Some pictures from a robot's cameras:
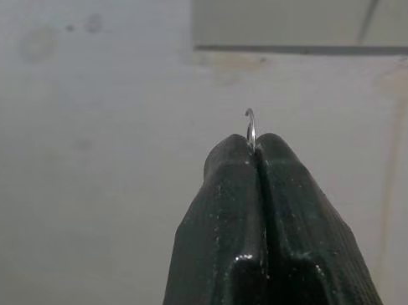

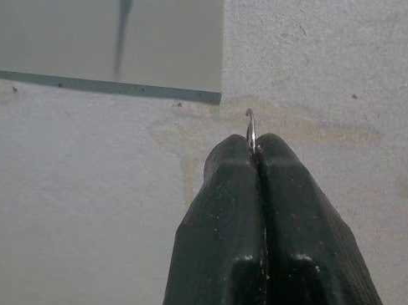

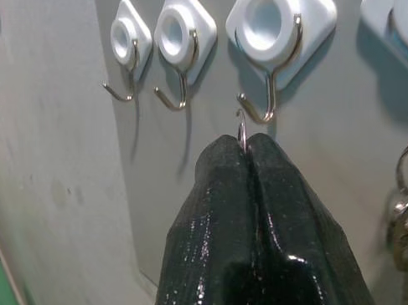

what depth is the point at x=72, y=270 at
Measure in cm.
The point at x=72, y=270 sits about 57.1cm away.
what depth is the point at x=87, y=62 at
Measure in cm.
Approximately 29.7cm.
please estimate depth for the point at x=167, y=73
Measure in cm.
It's roughly 19.5cm from the lens.
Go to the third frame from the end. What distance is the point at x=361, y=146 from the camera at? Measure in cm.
Its depth is about 45.8cm.
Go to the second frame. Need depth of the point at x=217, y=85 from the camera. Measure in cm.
Approximately 25.8cm.
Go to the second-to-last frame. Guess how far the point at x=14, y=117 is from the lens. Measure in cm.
Roughly 33.0cm.
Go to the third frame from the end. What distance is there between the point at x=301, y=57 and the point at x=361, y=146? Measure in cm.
roughly 15.0cm
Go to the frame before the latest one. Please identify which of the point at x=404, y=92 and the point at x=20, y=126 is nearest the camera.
The point at x=404, y=92, it seems.
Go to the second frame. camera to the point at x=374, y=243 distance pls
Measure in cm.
I'd estimate 28.8cm.
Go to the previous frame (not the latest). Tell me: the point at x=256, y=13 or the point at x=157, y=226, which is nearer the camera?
The nearer one is the point at x=256, y=13.
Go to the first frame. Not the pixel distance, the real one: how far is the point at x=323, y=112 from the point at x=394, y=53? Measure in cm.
I'd say 11.0cm.
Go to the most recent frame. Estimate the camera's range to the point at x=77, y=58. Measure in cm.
Approximately 31.6cm.
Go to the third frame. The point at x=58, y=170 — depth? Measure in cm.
Somewhere near 48.8cm.
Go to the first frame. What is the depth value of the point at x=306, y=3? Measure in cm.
I'd estimate 39.2cm.
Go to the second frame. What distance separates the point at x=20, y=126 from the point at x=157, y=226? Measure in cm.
It comes to 16.3cm.
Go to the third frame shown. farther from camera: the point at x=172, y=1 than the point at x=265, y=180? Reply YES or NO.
YES
